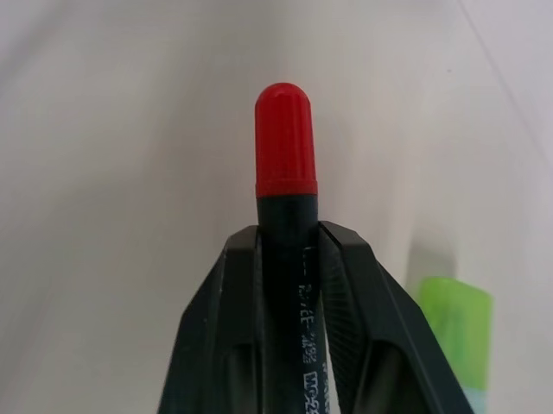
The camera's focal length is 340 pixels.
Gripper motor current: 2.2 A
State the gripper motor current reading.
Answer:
The gripper motor current is 2.2 A.
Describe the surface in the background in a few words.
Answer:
a plain, pale whitish surface
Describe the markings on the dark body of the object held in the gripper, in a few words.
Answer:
small whitish printed characters
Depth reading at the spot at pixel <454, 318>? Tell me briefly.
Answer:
Around 12.7 cm.
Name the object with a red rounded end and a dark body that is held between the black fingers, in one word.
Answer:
marker
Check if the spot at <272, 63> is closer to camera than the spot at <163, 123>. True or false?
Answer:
False
